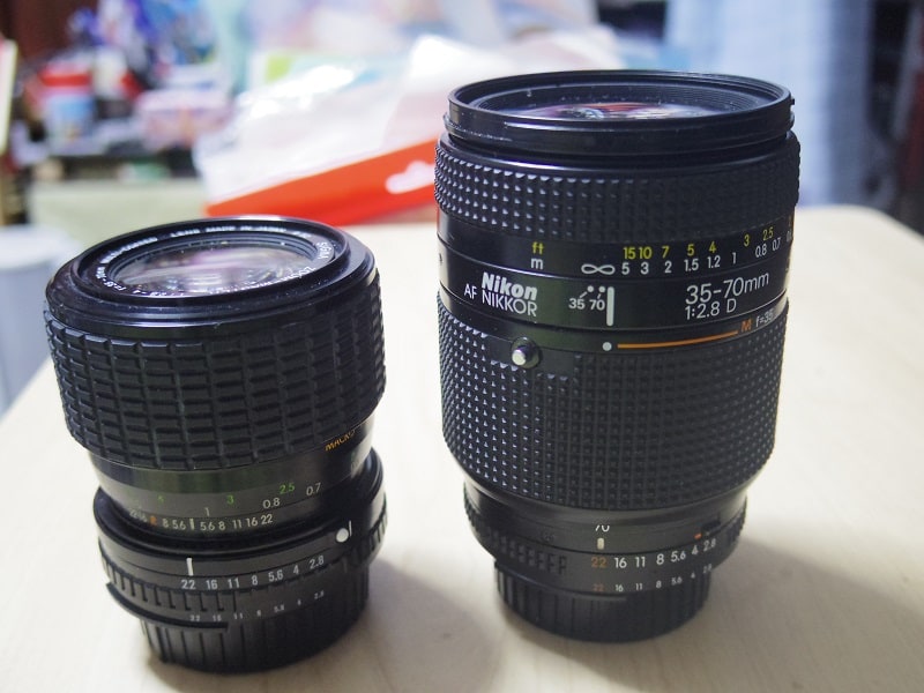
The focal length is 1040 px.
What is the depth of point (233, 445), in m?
0.193
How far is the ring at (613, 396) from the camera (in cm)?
22.7
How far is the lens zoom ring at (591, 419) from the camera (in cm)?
22.7
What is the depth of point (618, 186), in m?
0.204
